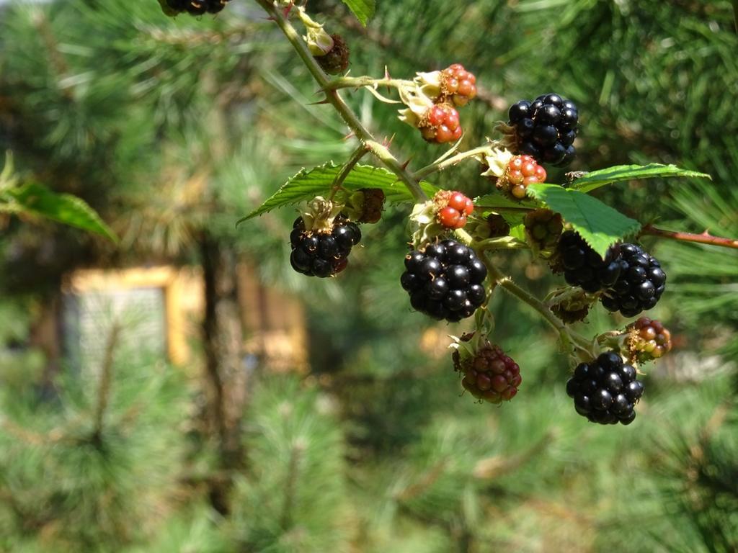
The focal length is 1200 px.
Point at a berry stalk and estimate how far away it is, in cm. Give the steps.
Location: (526, 297)
Opposite edges: (454, 232), (589, 356)
Apparent span = sqrt((589 - 454)^2 + (356 - 232)^2) = 183 px
Physical span ≈ 4.3 cm
Distance = focal length * physical span / apparent span = 1200 * 4.3 / 183 = 28.2 cm
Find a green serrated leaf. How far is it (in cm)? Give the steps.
Location: (325, 182)
Opposite edges: (239, 219), (437, 188)
Apparent span = sqrt((437 - 239)^2 + (219 - 188)^2) = 200 px
Physical span ≈ 4.7 cm
Distance = focal length * physical span / apparent span = 1200 * 4.7 / 200 = 28.2 cm
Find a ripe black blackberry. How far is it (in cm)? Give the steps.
Location: (445, 280)
Opposite edges: (405, 266), (486, 297)
Apparent span = sqrt((486 - 405)^2 + (297 - 266)^2) = 87 px
Physical span ≈ 1.9 cm
Distance = focal length * physical span / apparent span = 1200 * 1.9 / 87 = 26.2 cm
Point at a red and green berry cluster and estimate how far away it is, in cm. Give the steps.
Location: (488, 374)
Opposite edges: (453, 353), (517, 389)
Apparent span = sqrt((517 - 453)^2 + (389 - 353)^2) = 73 px
Physical span ≈ 1.7 cm
Distance = focal length * physical span / apparent span = 1200 * 1.7 / 73 = 27.9 cm
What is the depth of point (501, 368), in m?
0.282
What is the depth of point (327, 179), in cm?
28.2
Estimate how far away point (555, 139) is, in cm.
27.9
